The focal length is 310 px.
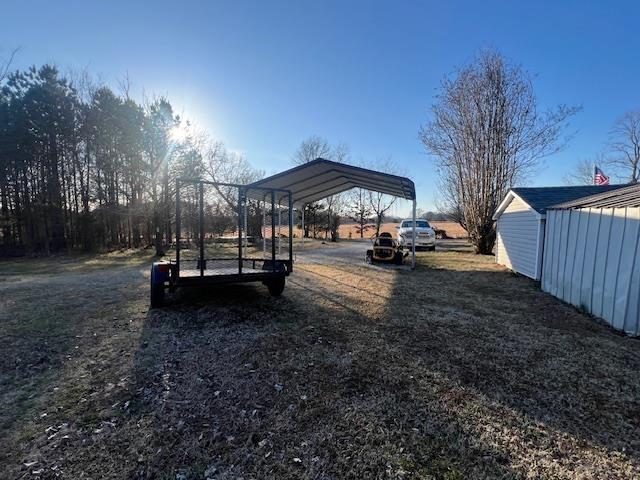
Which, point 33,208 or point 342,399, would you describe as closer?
point 342,399

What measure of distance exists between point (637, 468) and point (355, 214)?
3087cm

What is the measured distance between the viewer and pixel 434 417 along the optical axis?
2.43 metres

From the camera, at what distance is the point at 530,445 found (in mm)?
2135

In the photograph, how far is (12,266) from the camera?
1270 cm

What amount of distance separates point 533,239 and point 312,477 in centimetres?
934

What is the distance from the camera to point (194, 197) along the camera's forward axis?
18.3 m

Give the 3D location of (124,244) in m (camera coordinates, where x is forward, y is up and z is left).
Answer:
(19.61, -0.29, 12.48)

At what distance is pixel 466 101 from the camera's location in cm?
1505

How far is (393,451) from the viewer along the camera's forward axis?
2.06 meters

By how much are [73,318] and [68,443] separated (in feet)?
11.5

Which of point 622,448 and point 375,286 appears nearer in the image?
point 622,448

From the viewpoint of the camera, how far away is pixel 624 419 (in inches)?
95.1

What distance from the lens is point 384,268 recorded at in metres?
10.3

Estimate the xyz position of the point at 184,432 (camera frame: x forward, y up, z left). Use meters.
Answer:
(2.24, -1.41, 0.99)

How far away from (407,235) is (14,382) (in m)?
17.0

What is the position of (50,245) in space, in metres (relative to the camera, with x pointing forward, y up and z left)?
(17.22, -0.31, 15.11)

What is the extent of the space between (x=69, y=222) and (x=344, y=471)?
845 inches

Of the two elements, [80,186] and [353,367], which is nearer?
[353,367]

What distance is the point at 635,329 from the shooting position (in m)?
4.31

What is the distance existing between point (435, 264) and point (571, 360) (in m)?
8.30

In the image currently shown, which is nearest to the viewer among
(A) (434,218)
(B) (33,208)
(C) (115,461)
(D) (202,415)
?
(C) (115,461)

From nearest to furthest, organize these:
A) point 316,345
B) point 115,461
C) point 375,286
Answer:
point 115,461 → point 316,345 → point 375,286
